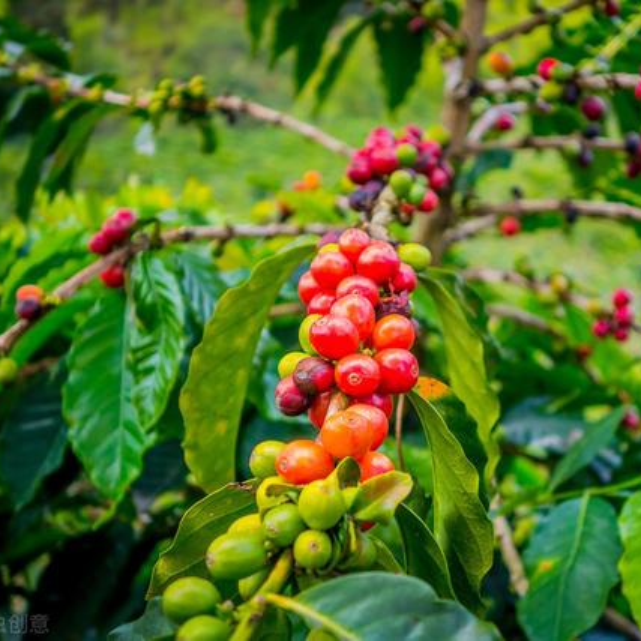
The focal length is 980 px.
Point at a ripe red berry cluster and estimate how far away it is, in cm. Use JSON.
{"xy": [349, 355], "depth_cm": 27.7}
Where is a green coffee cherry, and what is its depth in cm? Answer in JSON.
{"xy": [234, 556], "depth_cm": 23.5}
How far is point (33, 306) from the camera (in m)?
0.40
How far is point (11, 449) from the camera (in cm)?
45.7
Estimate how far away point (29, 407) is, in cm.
47.0
